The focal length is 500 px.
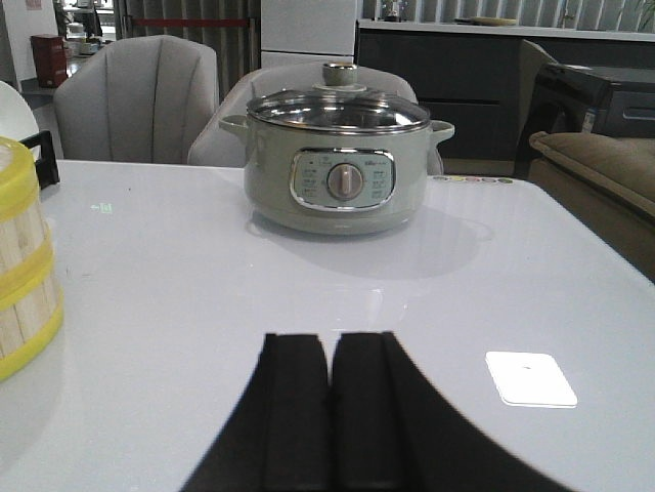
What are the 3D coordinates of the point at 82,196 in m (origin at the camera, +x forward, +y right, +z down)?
(0.728, -0.347, -0.054)

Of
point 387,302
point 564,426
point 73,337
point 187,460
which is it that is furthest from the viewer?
point 387,302

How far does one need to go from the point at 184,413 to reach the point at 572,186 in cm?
140.8

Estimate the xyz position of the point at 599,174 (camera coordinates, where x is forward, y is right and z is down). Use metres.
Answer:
(1.355, 0.732, -0.158)

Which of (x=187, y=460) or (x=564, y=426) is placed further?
(x=564, y=426)

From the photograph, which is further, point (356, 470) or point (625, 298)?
point (625, 298)

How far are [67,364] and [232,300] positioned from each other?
15.1 centimetres

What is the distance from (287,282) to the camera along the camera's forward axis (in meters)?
0.53

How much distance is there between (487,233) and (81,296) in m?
0.49

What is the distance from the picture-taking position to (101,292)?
0.49 m

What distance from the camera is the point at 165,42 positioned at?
1.49 m

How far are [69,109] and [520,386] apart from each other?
1423mm

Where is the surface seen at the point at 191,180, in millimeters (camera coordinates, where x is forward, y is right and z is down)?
(810, -213, -85)

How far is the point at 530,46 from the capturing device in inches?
93.79

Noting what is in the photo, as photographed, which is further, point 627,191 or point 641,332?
point 627,191

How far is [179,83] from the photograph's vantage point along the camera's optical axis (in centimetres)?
145.1

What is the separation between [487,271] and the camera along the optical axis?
0.57 m

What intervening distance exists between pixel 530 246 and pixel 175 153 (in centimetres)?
111.7

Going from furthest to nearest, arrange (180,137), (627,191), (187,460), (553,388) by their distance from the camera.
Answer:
(180,137) > (627,191) > (553,388) > (187,460)

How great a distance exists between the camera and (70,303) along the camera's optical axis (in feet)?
1.55

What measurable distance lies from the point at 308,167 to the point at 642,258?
3.151 ft

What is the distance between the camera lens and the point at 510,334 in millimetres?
459

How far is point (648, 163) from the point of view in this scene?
126.0cm
